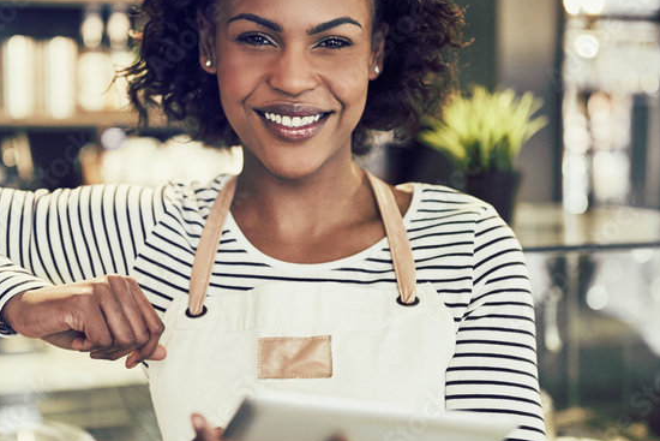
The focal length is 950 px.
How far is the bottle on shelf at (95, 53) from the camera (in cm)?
310.2
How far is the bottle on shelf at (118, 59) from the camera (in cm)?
311.9
